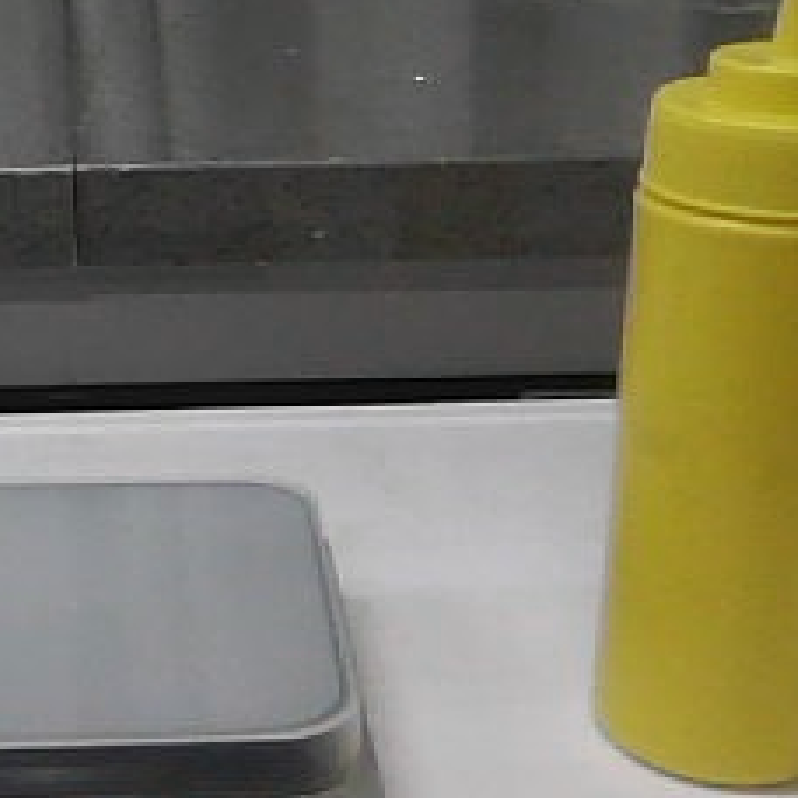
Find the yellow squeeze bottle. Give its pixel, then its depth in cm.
(789, 190), 36.9 cm
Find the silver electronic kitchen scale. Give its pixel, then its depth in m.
(8, 726), 0.393 m
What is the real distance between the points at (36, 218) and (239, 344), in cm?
9.7
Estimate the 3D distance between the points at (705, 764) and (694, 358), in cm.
10.3
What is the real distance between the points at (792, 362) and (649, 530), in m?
0.05
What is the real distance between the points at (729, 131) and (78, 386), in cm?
34.9
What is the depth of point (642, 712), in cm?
42.7
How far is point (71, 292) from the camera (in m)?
0.66
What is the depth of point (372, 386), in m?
0.68
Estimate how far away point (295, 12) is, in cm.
126.7
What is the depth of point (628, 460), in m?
0.41
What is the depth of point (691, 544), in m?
0.40
